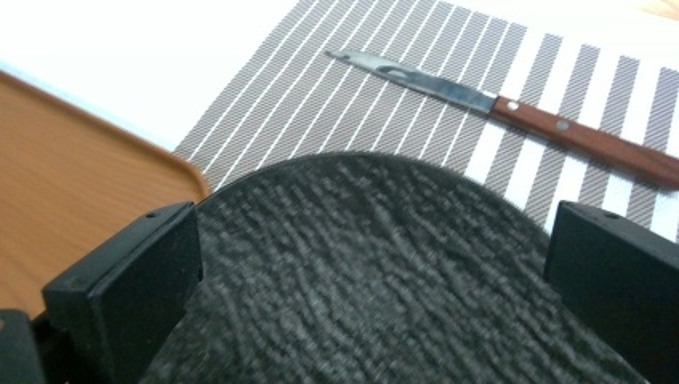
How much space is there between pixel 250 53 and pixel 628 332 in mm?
229

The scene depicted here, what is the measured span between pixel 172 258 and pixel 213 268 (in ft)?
0.255

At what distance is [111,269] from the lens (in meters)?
0.060

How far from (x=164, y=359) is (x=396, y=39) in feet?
0.714

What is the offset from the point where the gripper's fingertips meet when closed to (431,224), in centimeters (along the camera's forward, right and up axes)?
(4.2, 3.2, -0.8)

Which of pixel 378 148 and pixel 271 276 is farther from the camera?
pixel 378 148

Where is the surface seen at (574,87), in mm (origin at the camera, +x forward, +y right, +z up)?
(205, 140, 62)

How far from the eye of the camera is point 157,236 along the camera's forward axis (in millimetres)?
72

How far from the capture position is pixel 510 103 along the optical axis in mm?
189

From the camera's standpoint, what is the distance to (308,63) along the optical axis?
0.222m

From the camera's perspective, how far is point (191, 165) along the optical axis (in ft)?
0.584

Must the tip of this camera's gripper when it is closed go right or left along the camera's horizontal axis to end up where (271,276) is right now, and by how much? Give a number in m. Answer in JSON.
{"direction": "left", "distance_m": 0.038}

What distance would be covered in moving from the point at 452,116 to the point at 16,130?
0.257m

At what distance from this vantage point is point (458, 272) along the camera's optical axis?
0.147 metres

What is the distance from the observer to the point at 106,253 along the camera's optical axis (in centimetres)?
6.5

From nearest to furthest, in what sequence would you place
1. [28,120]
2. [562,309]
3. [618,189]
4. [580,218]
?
[580,218], [562,309], [618,189], [28,120]

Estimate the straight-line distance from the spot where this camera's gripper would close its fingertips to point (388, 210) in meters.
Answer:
0.048

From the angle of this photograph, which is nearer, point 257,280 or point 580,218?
point 580,218

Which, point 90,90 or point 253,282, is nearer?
point 253,282

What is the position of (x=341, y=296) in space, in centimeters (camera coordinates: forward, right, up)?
(14.7, 0.1, -4.5)

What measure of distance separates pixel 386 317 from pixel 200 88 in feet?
0.569

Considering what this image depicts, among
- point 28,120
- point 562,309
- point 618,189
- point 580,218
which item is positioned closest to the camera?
point 580,218

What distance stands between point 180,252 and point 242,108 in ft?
0.478

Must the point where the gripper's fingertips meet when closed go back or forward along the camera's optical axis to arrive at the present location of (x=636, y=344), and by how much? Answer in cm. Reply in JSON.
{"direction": "back", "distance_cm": 4.5}

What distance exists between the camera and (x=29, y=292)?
0.166 metres

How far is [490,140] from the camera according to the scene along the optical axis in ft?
0.631

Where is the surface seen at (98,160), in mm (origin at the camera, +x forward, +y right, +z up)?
(195, -136, 17)
